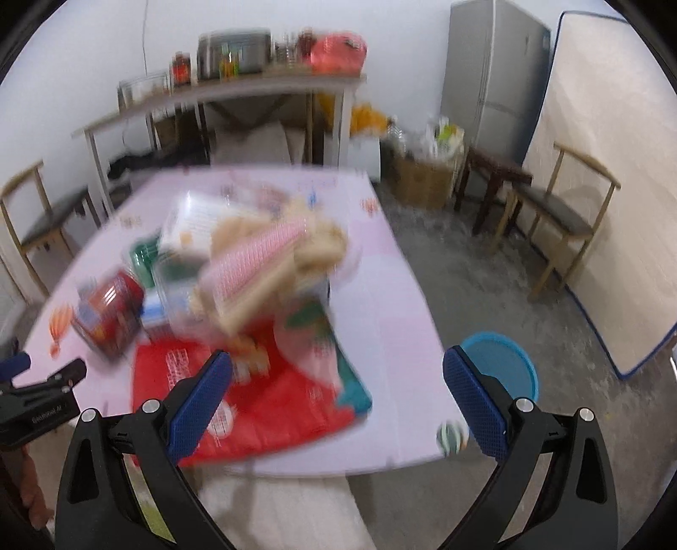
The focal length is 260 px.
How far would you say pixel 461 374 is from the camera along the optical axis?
8.8 centimetres

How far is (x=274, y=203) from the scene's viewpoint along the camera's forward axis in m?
0.38

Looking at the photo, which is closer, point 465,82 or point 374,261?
point 374,261

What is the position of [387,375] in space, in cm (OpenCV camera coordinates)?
(4.7, 8.7, 22.1)

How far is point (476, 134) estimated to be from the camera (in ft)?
4.35

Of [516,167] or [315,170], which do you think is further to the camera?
[516,167]

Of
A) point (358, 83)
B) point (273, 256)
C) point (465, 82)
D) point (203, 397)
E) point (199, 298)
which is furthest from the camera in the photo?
point (465, 82)

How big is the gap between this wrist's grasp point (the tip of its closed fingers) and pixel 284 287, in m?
0.06

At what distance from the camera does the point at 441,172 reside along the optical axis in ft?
4.38

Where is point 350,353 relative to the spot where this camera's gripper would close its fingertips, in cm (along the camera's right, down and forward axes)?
(1.3, 3.2, 10.8)

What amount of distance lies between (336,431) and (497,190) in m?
1.39

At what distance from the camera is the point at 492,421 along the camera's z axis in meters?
0.06

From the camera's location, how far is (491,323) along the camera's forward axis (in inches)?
34.21

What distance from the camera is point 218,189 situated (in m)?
0.50

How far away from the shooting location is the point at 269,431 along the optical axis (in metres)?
0.17

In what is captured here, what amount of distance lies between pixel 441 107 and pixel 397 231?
1361 millimetres

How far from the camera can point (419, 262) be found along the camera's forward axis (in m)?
1.11

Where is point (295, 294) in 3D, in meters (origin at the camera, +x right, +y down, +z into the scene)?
(-0.028, 0.010, 0.179)

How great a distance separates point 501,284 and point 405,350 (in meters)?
1.06

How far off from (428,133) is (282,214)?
6.989 feet

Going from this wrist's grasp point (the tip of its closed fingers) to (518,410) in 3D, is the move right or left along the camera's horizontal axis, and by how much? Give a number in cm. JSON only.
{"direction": "right", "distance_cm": 5.5}

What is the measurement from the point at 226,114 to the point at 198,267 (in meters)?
1.66

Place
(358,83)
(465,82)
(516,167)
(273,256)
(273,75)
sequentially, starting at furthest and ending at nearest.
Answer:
(465,82) > (516,167) > (358,83) > (273,75) > (273,256)

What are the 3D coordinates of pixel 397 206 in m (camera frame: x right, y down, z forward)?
(0.371, -0.439, 1.485)

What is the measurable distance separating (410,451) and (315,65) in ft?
3.54

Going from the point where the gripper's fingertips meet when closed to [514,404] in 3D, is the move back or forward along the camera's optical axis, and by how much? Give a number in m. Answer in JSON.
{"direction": "back", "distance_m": 0.069}
